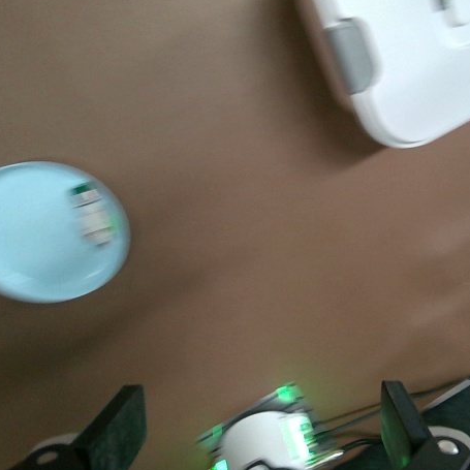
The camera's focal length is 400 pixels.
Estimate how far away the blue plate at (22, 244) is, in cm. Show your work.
Real span ≈ 18.5 cm
Edges: (43, 162), (43, 302)
Span in the image = 302 − 162 = 140 px
Depth = focal length × real span / span in the image = 400 × 18.5 / 140 = 52.9 cm
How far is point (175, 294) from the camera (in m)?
0.591
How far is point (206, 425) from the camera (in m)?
0.698
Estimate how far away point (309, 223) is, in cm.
60.5
